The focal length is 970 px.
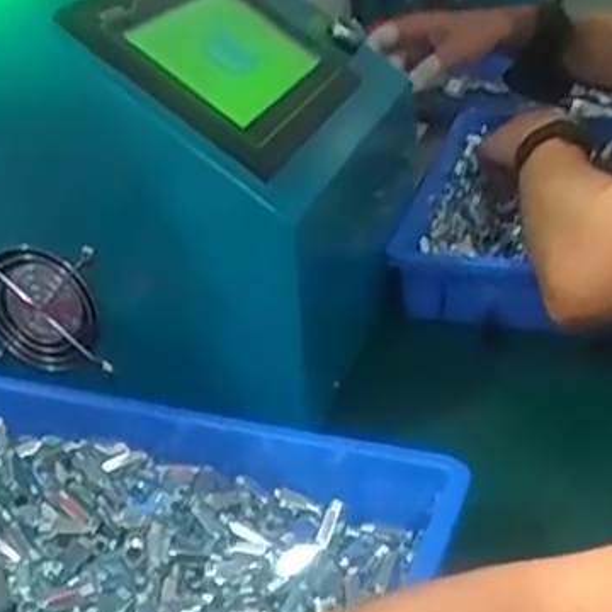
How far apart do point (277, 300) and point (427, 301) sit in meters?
0.21

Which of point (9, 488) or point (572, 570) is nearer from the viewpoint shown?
point (572, 570)

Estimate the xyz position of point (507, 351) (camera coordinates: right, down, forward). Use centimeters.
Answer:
(14.9, 3.3, 71.6)

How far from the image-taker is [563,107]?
1037 mm

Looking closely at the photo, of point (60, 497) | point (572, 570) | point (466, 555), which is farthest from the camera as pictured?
point (466, 555)

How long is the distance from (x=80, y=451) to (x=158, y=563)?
10.4 cm

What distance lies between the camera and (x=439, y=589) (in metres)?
0.33

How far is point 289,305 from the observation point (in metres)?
0.55

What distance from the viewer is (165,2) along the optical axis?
0.58 metres

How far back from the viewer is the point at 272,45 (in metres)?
0.65

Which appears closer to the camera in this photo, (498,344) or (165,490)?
(165,490)

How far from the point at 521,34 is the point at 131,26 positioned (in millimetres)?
470

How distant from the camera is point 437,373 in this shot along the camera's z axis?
0.73 meters

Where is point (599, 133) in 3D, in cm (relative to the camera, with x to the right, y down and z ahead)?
(29.1, -17.1, 97.1)

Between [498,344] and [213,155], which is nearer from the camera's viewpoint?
[213,155]

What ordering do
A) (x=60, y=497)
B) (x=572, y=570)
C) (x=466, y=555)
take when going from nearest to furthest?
(x=572, y=570), (x=60, y=497), (x=466, y=555)

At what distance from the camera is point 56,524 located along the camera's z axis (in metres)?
0.49

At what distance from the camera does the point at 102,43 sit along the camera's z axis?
0.55 m

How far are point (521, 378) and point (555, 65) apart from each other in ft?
1.26

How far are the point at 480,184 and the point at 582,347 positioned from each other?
0.26 metres

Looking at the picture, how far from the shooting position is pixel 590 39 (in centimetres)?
101.7

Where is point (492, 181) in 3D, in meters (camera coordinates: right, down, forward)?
(0.174, -0.117, 0.914)

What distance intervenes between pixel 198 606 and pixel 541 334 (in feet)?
1.15
